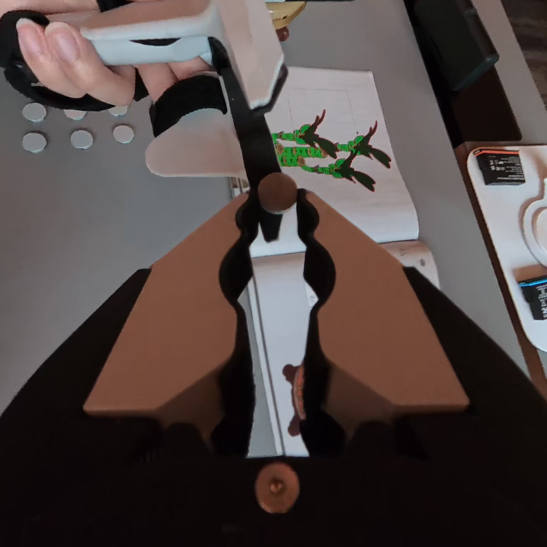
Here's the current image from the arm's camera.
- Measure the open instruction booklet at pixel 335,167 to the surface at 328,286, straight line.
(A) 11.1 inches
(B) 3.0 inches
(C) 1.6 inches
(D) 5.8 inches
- A
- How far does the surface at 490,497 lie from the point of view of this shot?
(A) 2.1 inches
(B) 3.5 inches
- A
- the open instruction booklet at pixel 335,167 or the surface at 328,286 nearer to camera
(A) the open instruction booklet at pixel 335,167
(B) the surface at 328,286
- B
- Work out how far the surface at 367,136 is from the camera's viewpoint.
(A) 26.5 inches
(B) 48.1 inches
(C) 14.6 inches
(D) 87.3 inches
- C
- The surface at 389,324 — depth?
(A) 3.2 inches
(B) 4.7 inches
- A
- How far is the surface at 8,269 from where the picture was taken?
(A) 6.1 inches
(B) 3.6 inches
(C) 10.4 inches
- C
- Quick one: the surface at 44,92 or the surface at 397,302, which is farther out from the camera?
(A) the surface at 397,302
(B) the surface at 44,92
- B
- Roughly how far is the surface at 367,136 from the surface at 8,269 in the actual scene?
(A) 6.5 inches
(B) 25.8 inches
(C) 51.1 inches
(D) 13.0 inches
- D
